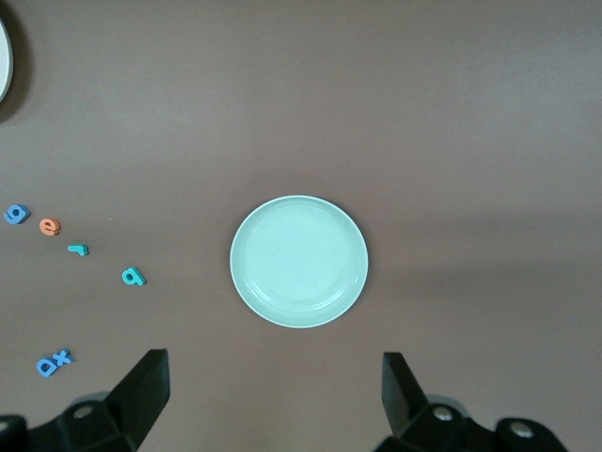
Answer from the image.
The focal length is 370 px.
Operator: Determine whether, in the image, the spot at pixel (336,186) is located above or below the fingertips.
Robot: Above.
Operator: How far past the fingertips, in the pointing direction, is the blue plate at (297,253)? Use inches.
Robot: 14.8 inches.
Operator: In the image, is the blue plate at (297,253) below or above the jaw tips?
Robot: Above.
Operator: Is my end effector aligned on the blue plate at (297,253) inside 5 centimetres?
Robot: Yes.
